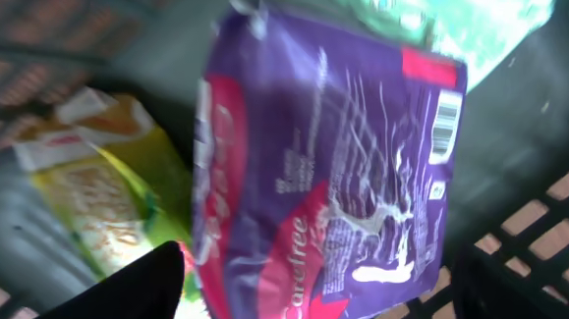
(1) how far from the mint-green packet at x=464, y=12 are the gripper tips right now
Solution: roughly 14.9 centimetres
